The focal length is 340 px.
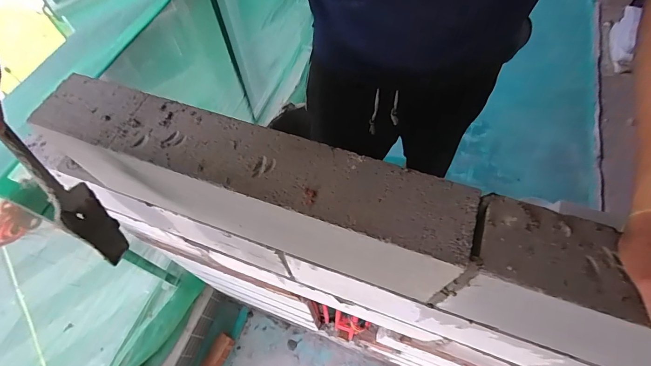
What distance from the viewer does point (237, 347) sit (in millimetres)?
1910

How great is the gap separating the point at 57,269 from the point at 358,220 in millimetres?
1122

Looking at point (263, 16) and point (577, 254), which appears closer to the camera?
point (577, 254)

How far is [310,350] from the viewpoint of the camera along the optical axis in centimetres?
193.2

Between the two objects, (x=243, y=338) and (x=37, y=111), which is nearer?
(x=37, y=111)

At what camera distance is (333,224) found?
0.39 meters

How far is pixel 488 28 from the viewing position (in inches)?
17.56

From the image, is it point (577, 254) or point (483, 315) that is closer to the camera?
point (577, 254)

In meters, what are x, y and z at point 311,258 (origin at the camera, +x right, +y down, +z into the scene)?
(-0.022, 0.120, 0.546)

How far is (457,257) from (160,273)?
157.0 centimetres

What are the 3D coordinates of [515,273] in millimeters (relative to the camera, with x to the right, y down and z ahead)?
(192, 91, 349)

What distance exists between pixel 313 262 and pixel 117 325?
1.33 metres

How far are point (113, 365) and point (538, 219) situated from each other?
188.5cm

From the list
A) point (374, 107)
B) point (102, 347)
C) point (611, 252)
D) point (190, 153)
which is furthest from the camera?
point (102, 347)

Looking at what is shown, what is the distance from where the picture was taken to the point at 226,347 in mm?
1880

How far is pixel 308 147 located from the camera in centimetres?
43.4

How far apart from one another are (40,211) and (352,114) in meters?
0.89

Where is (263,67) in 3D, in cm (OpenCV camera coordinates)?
(-38.2, -71.6, 213.1)

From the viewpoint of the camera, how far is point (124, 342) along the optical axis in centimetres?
158.0

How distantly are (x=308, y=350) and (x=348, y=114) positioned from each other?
5.390 feet

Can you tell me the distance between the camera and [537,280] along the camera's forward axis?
347 mm

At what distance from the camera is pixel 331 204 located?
39.5cm

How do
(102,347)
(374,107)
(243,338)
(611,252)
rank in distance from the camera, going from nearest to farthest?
(611,252), (374,107), (102,347), (243,338)
